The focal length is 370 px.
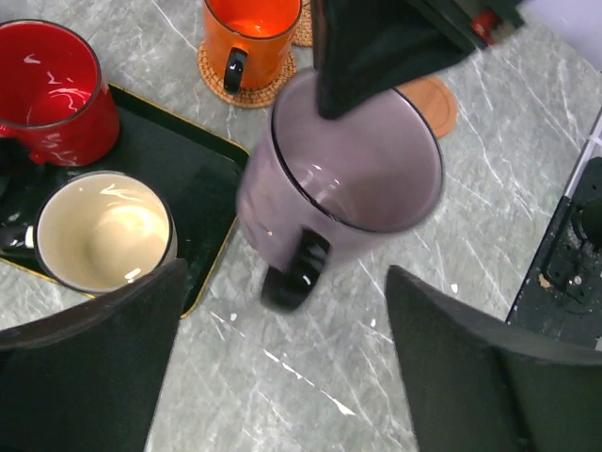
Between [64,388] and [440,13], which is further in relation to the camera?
[440,13]

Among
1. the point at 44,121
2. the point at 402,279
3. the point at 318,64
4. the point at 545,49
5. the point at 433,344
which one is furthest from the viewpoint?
the point at 545,49

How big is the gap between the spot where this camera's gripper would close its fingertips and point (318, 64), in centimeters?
9.5

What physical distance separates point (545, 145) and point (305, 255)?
0.487m

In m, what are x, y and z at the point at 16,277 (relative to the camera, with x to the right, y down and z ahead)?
(-0.244, 0.042, 0.313)

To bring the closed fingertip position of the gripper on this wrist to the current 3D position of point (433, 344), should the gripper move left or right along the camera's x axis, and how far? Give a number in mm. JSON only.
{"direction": "right", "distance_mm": 41}

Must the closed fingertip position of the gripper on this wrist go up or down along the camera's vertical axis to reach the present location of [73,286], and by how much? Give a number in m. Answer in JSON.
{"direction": "down", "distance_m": 0.021}

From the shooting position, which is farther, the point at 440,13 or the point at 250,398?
the point at 250,398

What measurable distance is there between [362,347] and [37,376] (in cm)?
33.8

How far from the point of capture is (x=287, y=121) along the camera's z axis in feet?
0.600

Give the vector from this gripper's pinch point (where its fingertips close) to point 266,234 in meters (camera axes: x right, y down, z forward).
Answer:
(-0.010, -0.015, 0.033)

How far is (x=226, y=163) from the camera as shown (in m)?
0.374

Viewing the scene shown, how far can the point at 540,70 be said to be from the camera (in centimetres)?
51.4

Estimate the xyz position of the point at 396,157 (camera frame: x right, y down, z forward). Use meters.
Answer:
(0.053, -0.039, 0.201)

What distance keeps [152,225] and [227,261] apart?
2.99 inches

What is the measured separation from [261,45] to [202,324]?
255mm

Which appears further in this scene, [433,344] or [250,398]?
[250,398]

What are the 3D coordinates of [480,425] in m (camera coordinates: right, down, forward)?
(0.035, 0.039, 0.071)

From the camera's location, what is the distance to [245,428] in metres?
0.331

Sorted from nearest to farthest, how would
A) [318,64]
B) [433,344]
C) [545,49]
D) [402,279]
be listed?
[433,344], [402,279], [318,64], [545,49]

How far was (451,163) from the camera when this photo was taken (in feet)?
1.456

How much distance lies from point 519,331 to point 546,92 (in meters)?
0.558

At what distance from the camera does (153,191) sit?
0.267m

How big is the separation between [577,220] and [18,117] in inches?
24.07

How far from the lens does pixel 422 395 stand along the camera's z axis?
0.104 metres

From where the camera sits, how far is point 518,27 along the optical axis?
12.7 cm

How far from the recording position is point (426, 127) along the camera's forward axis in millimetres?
185
